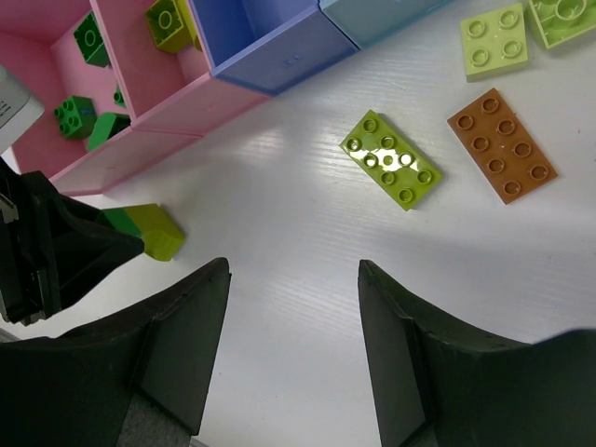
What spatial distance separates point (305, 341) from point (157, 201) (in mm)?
190

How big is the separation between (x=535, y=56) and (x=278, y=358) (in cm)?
28.5

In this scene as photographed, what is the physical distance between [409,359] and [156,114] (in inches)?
8.91

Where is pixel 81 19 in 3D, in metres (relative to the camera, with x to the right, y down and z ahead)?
(-0.219, -0.196, 0.352)

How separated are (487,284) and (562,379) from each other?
223 millimetres

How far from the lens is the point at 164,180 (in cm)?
34.2

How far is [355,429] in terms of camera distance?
0.291m

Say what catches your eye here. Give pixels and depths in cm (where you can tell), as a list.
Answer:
- medium blue bin (270, 41): 19.9 cm
- pale green square plate (496, 39): 20.1 cm
- light blue bin (372, 13)
- yellow-green plate (390, 158): 23.4 cm
- orange plate (504, 145): 21.4 cm

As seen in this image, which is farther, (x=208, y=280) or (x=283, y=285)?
(x=283, y=285)

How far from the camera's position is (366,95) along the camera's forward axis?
0.835ft

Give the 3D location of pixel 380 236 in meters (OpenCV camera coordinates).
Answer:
(0.053, 0.011, 0.263)

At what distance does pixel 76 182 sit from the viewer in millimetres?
318

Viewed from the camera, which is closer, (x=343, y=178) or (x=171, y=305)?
(x=171, y=305)

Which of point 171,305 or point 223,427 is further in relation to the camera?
point 223,427

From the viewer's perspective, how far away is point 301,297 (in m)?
0.296

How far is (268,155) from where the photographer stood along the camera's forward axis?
29.2 centimetres

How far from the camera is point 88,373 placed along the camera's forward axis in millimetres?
55

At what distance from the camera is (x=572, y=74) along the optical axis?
204mm
